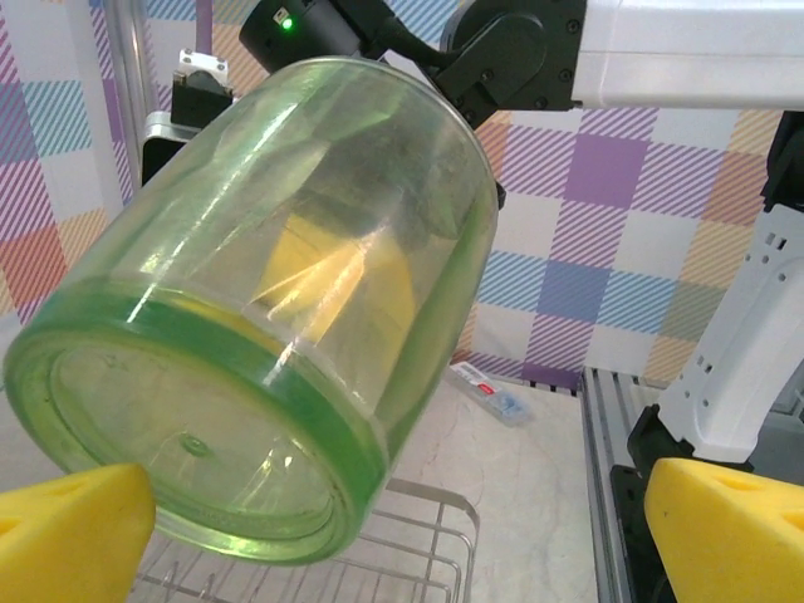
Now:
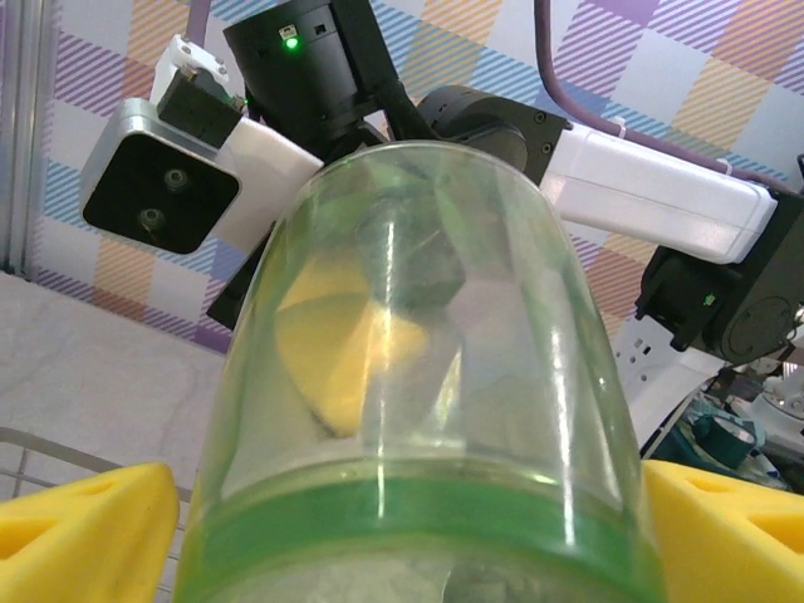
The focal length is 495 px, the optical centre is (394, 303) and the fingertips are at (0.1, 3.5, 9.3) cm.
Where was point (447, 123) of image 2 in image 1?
[454, 32]
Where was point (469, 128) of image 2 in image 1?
[476, 29]
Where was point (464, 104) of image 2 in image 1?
[468, 6]
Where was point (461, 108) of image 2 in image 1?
[465, 11]
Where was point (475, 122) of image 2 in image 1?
[481, 20]
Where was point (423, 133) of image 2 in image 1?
[425, 52]
